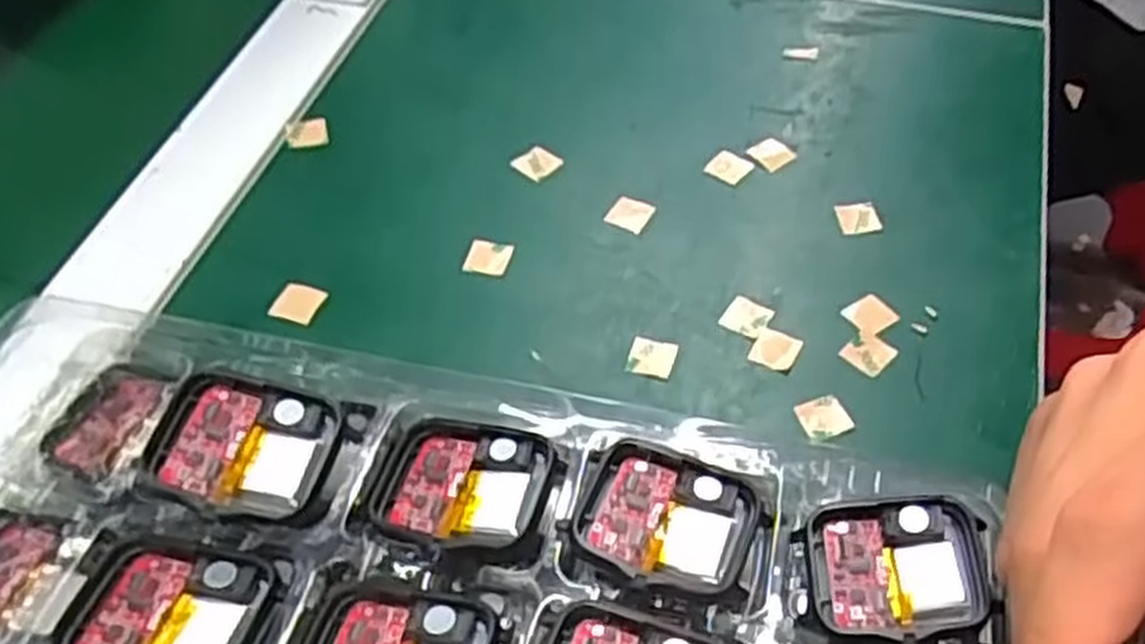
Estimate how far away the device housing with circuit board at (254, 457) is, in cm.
24.1
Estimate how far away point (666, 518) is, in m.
0.232
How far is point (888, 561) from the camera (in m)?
0.231
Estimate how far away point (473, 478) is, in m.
0.242
